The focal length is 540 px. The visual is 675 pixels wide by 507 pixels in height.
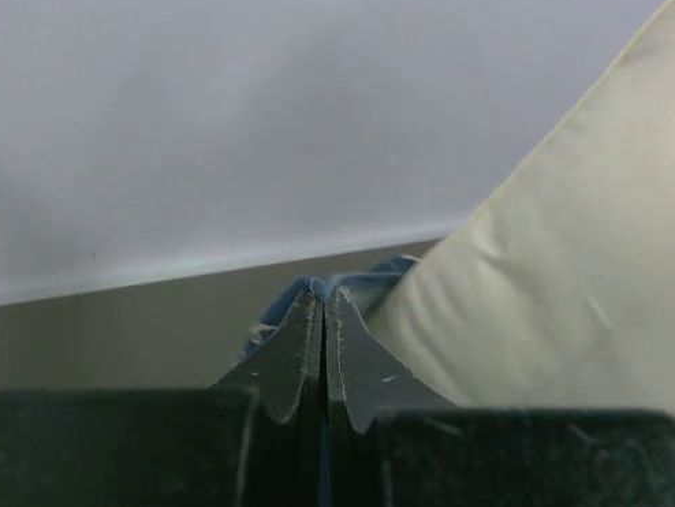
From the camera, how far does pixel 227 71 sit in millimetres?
579

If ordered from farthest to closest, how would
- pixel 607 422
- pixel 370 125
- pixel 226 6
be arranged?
pixel 370 125 → pixel 226 6 → pixel 607 422

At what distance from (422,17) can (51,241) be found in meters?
0.544

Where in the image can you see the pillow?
(601, 231)

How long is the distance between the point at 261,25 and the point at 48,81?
22.5 centimetres

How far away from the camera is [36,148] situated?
0.574 metres

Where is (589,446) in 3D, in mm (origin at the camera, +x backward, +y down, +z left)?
(-33, 12, -15)

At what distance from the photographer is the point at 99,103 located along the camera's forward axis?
55.8 cm

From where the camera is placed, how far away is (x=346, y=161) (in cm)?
74.9

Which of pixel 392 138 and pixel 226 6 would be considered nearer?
pixel 226 6

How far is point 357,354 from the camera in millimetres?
96

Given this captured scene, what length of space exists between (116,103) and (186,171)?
12.9cm

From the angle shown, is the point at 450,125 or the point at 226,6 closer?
the point at 226,6

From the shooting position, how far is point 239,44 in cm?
55.9

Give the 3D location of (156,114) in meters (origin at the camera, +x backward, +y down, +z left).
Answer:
(-0.591, -0.158, 0.205)

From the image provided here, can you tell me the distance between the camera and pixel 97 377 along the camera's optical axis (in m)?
0.668

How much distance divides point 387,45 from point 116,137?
1.090 ft

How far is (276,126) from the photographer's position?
661 mm
